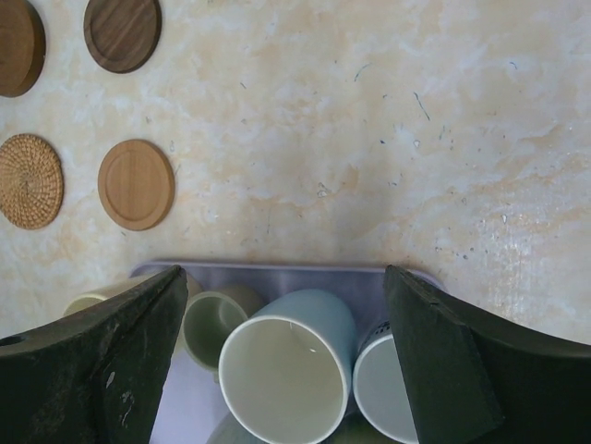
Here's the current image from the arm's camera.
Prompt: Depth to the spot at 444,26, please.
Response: 0.265 metres, roughly.

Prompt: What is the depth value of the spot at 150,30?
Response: 0.336 metres.

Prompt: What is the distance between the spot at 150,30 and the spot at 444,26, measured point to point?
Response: Around 0.258 metres.

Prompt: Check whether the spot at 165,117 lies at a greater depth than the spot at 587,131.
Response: Yep.

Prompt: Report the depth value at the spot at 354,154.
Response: Roughly 0.293 metres.

